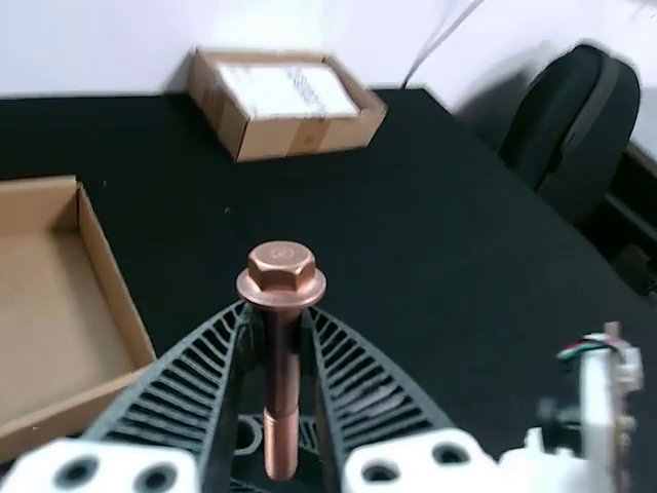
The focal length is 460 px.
- the spot at pixel x=230, y=169 to the copper bolt seen at x=277, y=361 dist (centimetres): 40.9
- the copper bolt seen at x=277, y=361 observed depth (centimetres): 11.9
- camera proximity the spot at pixel x=199, y=415 vs the spot at pixel x=72, y=129: spot at pixel x=199, y=415
